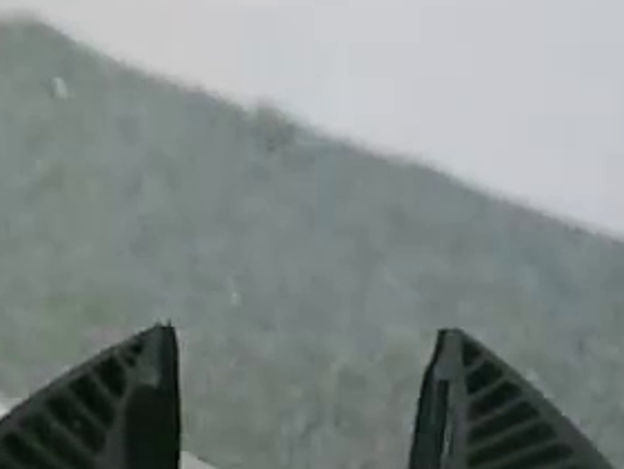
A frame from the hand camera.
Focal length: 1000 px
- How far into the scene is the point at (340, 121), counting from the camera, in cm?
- 55.3cm
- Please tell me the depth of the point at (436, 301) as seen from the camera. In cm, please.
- 45.3cm
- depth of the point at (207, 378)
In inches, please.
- 16.6in
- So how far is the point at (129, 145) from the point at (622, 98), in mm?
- 266mm
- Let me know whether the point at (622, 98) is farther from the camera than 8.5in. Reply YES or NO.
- YES
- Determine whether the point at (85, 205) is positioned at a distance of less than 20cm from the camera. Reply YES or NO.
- NO
